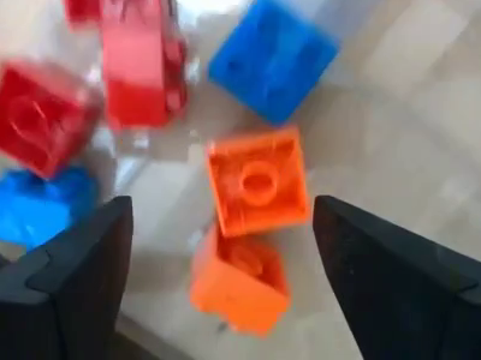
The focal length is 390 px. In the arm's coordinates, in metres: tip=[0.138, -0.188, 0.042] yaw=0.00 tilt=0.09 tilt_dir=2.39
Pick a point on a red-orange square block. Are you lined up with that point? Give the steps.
Red-orange square block: pixel (256, 168)
Spot straight below the gripper: (218, 181)
Gap right in the image ~ 0.013 m
Gap up in the image ~ 0.005 m
Image right, in the arm's axes = (cos(yaw), sin(yaw)) = (cos(0.00), sin(0.00)) = (1.000, 0.000)
Image up, in the arm's axes = (-sin(yaw), cos(yaw)) = (0.000, 1.000)
Move = gap right * image right + gap up * image up = 0.013 * (1.000, 0.000) + 0.005 * (0.000, 1.000) = (0.013, 0.005) m
New position = tip + move = (0.138, -0.188) + (0.013, 0.005) = (0.151, -0.183) m
Length of the move = sqrt(0.013**2 + 0.005**2) = 0.014 m
Lined up (within 0.02 m)? 0.014 < 0.02, so yes
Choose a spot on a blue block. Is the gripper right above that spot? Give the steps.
Blue block: pixel (278, 53)
Spot straight below the gripper: (218, 181)
Gap right in the image ~ 0.018 m
Gap up in the image ~ 0.043 m
Image right, in the arm's axes = (cos(yaw), sin(yaw)) = (cos(0.00), sin(0.00)) = (1.000, 0.000)
Image up, in the arm's axes = (-sin(yaw), cos(yaw)) = (0.000, 1.000)
Move = gap right * image right + gap up * image up = 0.018 * (1.000, 0.000) + 0.043 * (0.000, 1.000) = (0.018, 0.043) m
New position = tip + move = (0.138, -0.188) + (0.018, 0.043) = (0.156, -0.145) m
Length of the move = sqrt(0.018**2 + 0.043**2) = 0.047 m
Lined up (within 0.02 m)? 0.047 >= 0.02, so no
